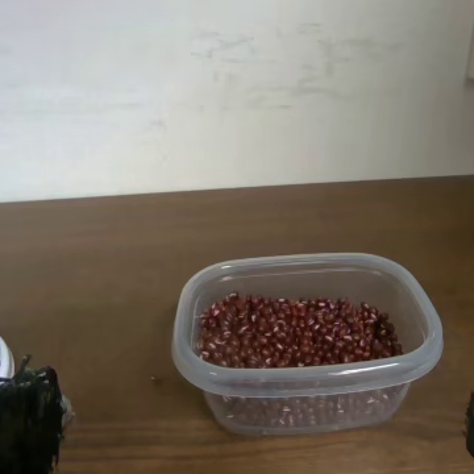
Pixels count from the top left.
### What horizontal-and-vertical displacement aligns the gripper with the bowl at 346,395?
4.3cm to the right; 11.5cm down.

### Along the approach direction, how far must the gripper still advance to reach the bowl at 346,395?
About 11.4cm.

